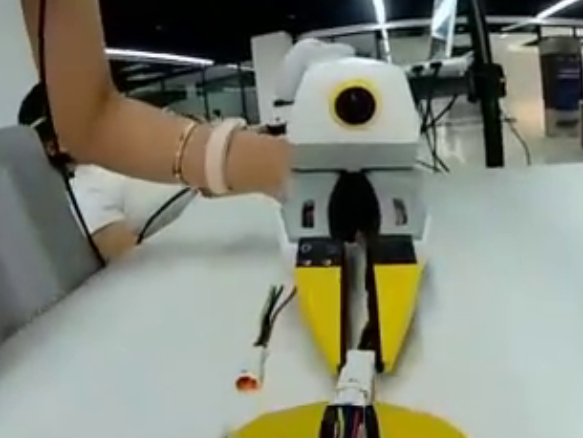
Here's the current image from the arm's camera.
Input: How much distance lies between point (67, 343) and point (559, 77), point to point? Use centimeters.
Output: The 3D distance between point (67, 343) and point (559, 77) comes to 607.5 centimeters.
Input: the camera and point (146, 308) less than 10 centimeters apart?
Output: No
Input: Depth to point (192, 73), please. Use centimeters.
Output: From the viewpoint of this photo, point (192, 73) is 548.1 centimeters away.
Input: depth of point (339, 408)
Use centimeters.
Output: From where the picture was taken, point (339, 408) is about 12.3 centimeters away.
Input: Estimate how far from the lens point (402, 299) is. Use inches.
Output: Looking through the camera, point (402, 299) is about 6.3 inches away.
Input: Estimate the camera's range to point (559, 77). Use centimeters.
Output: Point (559, 77) has a depth from the camera of 447.9 centimeters.
